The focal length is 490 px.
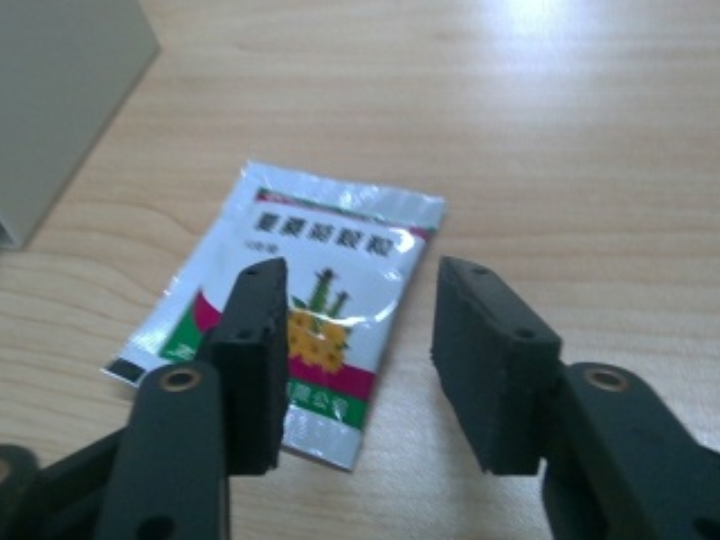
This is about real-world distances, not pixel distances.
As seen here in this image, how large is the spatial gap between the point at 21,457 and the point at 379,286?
0.094 meters

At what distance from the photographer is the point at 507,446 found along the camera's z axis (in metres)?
0.076

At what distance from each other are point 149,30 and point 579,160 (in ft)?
0.652

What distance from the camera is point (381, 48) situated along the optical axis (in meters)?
0.207

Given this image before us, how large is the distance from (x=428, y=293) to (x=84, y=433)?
0.343 ft

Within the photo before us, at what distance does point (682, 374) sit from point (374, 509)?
3.16 inches

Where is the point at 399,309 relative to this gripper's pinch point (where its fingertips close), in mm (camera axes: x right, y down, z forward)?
(11, 5, 27)

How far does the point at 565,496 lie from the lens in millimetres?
67

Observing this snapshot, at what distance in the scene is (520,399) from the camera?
0.073 m

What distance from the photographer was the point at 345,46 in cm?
21.1

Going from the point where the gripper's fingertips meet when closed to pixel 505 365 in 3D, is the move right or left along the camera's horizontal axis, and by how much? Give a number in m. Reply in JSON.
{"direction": "right", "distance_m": 0.021}

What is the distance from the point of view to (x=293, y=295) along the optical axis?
135 millimetres

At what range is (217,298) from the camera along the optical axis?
13.9 cm

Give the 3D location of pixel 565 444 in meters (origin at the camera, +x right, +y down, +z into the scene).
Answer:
(0.028, 0.024, 0.068)

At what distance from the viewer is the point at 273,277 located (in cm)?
9.0

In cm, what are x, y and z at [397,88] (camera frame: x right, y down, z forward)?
(1.4, -7.0, 19.0)

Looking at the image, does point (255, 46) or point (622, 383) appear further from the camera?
point (255, 46)

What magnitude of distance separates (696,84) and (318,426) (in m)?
0.166

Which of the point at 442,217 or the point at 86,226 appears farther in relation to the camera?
the point at 86,226

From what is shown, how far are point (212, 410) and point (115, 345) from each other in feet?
0.332

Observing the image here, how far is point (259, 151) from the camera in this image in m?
0.182

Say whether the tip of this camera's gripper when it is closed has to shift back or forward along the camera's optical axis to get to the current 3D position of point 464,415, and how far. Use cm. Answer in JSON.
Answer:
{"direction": "back", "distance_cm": 2.6}

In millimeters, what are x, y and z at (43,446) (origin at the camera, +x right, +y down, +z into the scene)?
(-88, 50, 129)

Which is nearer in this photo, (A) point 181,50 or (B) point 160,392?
(B) point 160,392

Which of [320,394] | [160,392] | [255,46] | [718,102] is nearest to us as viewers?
[160,392]

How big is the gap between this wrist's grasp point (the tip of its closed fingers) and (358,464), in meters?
0.041

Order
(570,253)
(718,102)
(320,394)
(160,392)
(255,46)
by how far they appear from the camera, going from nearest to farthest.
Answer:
(160,392) < (320,394) < (570,253) < (718,102) < (255,46)
